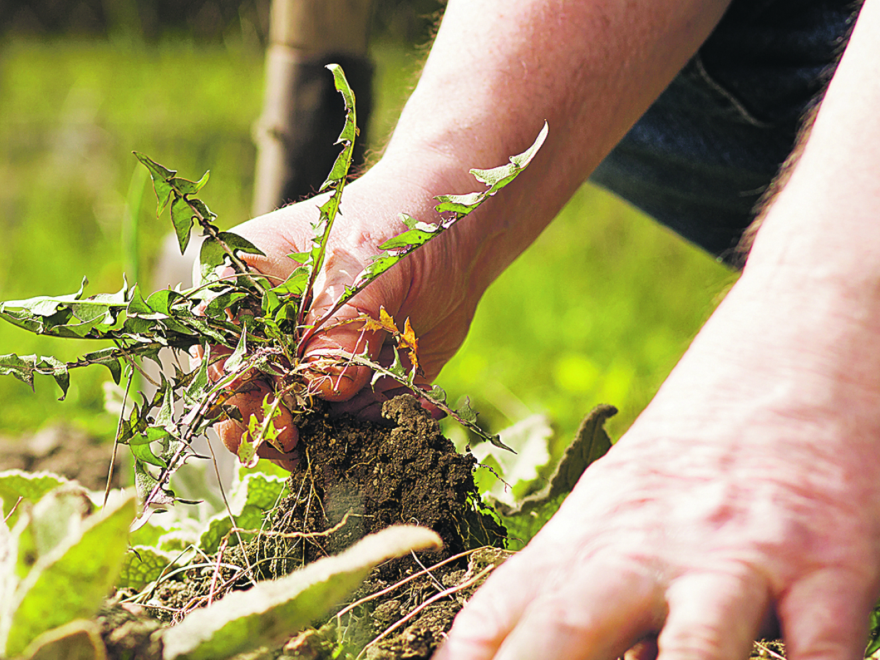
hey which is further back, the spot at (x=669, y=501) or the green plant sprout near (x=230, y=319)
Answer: the green plant sprout near (x=230, y=319)
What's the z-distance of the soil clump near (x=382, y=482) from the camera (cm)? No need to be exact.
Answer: approximately 40 cm
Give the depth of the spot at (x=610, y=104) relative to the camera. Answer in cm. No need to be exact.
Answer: approximately 54 cm
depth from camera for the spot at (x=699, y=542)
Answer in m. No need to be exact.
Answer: approximately 0.31 m
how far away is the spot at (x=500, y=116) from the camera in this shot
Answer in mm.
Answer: approximately 492 mm
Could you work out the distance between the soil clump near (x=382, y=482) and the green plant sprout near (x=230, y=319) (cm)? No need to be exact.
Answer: approximately 8 cm
